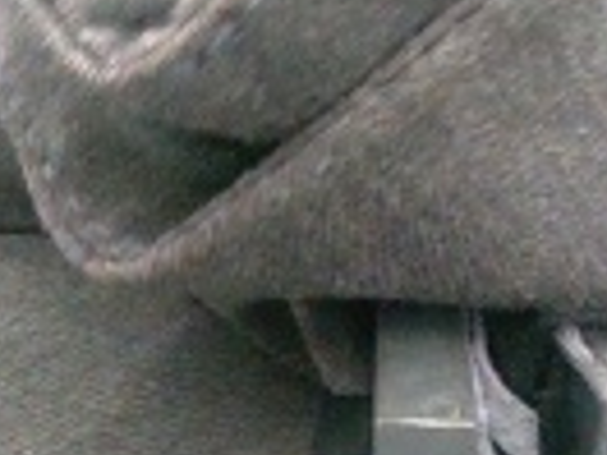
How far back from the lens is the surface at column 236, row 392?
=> 14.0 centimeters
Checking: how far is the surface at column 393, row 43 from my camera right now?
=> 8.5 centimeters
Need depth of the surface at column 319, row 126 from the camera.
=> 8.7 centimeters
